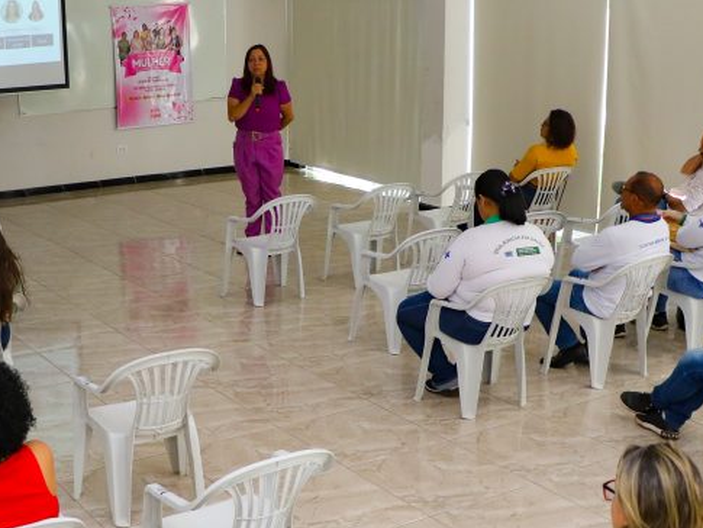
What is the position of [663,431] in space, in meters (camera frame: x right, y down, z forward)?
(1.44, 0.78, 5.51)

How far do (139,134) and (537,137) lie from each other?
4.33 meters

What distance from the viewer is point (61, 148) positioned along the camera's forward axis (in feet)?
37.9

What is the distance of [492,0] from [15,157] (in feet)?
15.8

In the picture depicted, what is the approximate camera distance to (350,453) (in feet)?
17.3

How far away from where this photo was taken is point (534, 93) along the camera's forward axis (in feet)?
31.9

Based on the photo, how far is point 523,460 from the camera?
5.23 m

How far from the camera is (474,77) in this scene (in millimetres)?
10254

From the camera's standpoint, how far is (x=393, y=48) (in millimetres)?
11226

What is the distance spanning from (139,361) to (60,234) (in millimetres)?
5646

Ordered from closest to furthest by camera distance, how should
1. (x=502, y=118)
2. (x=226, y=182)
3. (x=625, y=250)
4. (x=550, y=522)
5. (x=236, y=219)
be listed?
(x=550, y=522), (x=625, y=250), (x=236, y=219), (x=502, y=118), (x=226, y=182)

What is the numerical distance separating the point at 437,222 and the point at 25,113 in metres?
5.16

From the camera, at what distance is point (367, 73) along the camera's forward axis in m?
11.6

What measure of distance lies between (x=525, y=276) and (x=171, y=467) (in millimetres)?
1862

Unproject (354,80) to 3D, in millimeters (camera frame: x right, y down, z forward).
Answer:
(22, -1846, 11837)

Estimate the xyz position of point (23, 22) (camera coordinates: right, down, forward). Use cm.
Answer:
(-307, -227, 1076)

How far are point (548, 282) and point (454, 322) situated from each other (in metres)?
0.49

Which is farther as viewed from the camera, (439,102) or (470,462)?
(439,102)

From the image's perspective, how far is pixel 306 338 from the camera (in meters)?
6.93

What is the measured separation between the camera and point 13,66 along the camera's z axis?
10.8 m

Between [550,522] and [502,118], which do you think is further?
[502,118]

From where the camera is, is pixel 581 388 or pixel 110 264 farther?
pixel 110 264

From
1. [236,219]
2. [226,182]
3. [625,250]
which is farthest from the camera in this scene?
[226,182]
